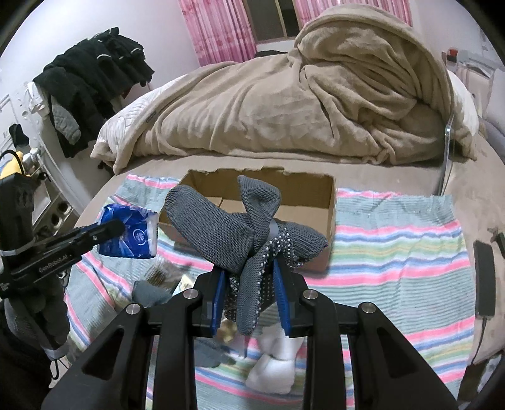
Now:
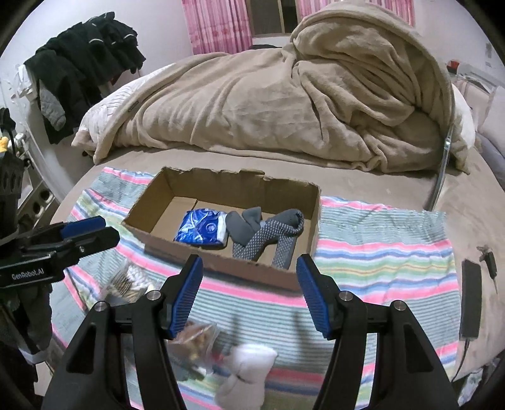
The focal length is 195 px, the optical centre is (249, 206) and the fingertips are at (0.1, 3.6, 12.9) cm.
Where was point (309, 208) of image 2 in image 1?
[326, 198]
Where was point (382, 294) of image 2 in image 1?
[398, 271]
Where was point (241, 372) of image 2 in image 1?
[273, 350]
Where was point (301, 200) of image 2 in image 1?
[318, 191]
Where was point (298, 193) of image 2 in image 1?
[315, 184]
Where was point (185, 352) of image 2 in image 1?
[220, 334]
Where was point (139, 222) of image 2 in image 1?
[169, 222]
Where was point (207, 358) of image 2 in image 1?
[240, 340]
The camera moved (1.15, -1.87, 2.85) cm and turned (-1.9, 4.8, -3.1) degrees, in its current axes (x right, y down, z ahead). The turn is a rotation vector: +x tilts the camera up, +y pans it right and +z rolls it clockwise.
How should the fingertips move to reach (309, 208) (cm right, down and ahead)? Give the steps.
In image 1: (326, 198)
Lens distortion: small
Corrected for the turn = (326, 198) rotated by (1.9, -4.8, 3.1) degrees = (308, 195)
Shift in y = 195 - 208 = -13 px
Pixels from centre = 195 - 206 = -11 px
Depth = (focal length * move down - pixels from centre * move ahead) / shift = (195 * (-1.87) - (-11) * 2.85) / (-13) = (-364.65 - (-31.35)) / (-13) = -333.3 / (-13) = 25.6 cm
Right of the camera: about 8.1 cm
Down from the camera: about 0.2 cm
Offset = (right, down, depth) - fingertips = (8.1, 0.2, 25.6) - (0.1, 3.6, 12.9) = (8.0, -3.4, 12.7) cm
Is that point where the fingertips would close? no
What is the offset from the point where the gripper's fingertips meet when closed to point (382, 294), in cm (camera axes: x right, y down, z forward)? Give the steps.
In image 1: (398, 271)
Lens distortion: too large to triangulate
Estimated depth: about 17.9 cm
Right of the camera: about 16.2 cm
Down from the camera: about 10.7 cm
Offset = (right, down, depth) - fingertips = (16.2, 10.7, 17.9) - (0.1, 3.6, 12.9) = (16.1, 7.1, 5.0) cm
Is that point where the fingertips would close? no
